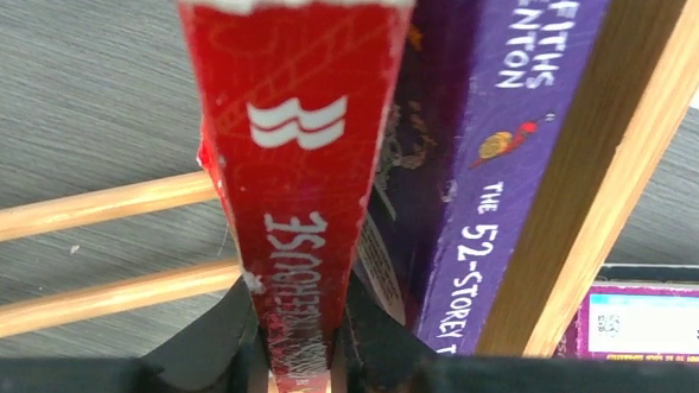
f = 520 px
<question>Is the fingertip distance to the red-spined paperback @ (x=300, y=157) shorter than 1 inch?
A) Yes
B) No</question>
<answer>B) No</answer>
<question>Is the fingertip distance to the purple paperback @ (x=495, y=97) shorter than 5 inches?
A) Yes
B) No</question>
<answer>A) Yes</answer>
